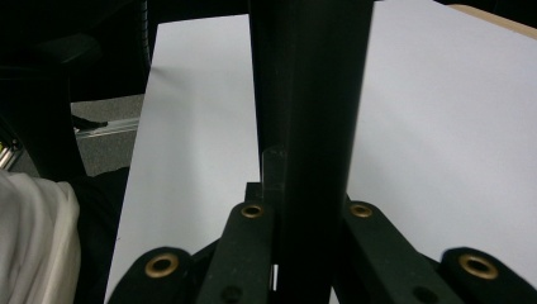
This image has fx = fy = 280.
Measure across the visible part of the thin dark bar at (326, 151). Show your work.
Real span ≈ 1.2 cm
Edges: (288, 149), (351, 153)
Apparent span = sqrt((351 - 288)^2 + (153 - 149)^2) = 63 px
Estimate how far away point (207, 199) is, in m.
0.188
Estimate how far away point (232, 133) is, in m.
0.240
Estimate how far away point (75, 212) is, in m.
0.247
